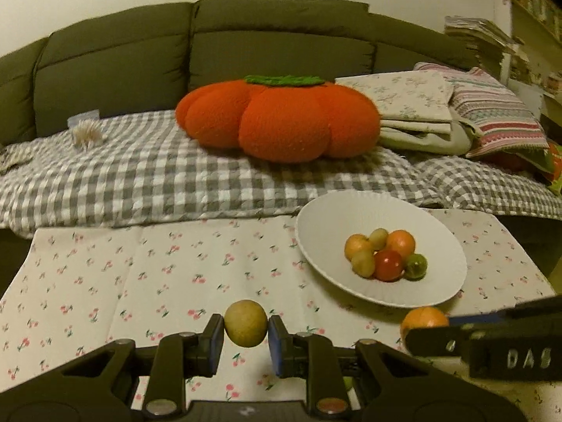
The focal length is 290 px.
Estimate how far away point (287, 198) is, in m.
0.395
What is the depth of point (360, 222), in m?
0.364
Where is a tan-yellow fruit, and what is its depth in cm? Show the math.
Position in the image: (245, 323)
Opposite edges: (245, 299), (245, 348)
Apparent size = 348 - 299 = 49 px
Actual size ≈ 2.6 cm
Distance from the camera = focal length * actual size / apparent size = 290 * 2.6 / 49 = 15.4 cm
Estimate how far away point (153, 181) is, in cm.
39.2
